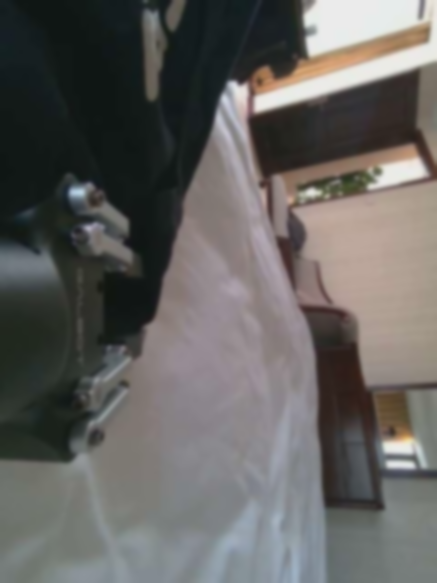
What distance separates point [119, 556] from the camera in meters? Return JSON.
{"result_m": 0.20}

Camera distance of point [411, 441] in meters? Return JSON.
{"result_m": 2.76}

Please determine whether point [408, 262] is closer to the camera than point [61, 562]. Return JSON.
{"result": false}

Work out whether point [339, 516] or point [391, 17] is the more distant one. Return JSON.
{"result": "point [391, 17]"}

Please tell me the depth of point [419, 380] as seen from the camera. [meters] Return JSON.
{"result_m": 3.00}

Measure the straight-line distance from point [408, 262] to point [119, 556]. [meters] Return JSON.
{"result_m": 3.95}

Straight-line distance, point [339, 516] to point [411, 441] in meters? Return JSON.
{"result_m": 0.80}

